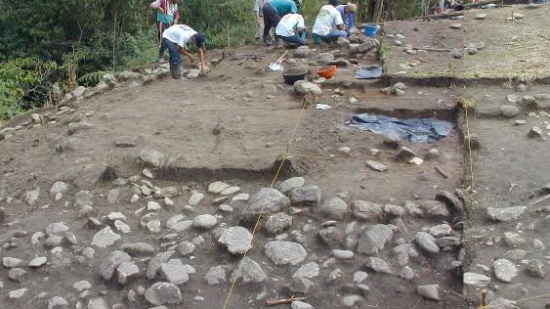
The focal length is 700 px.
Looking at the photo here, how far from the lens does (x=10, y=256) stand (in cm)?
493

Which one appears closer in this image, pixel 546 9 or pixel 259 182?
pixel 259 182

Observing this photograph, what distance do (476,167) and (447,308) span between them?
188cm

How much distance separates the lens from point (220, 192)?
552 cm

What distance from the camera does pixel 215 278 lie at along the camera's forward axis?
448cm

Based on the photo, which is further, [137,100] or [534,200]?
[137,100]

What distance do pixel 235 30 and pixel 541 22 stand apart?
17.3 ft

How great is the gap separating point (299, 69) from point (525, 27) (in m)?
3.97

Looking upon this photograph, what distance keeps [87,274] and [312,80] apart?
4397 mm

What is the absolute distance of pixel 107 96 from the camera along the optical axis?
8.61 meters

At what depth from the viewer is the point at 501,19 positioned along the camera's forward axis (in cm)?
1124

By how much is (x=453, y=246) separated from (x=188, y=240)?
1817mm

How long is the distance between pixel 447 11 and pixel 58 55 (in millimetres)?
7579

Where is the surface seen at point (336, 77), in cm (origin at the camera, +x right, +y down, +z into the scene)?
(75, -94, 853)

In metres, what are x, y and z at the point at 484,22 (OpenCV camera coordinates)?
(3.30, -2.08, 11.04)

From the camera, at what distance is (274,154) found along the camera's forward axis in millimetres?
6051

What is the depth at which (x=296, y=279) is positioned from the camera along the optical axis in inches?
172

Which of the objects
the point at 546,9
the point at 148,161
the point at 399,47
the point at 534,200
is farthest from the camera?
the point at 546,9

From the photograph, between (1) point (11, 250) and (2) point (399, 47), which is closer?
(1) point (11, 250)

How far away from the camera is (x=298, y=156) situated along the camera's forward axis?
5907mm

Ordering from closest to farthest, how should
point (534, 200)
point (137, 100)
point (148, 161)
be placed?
point (534, 200) → point (148, 161) → point (137, 100)

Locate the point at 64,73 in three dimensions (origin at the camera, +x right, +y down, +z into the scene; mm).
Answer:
(-3696, -1418, 12256)

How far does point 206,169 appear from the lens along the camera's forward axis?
580 centimetres
